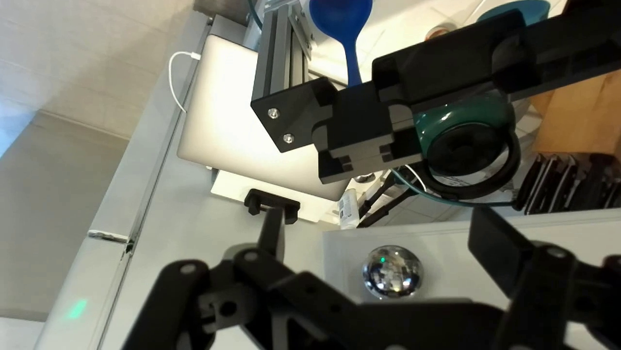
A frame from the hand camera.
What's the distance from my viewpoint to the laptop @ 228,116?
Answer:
0.651 m.
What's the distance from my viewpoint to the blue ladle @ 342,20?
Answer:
0.490 m.
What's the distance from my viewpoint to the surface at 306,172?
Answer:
0.732 m.
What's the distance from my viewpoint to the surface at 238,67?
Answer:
0.609 m.
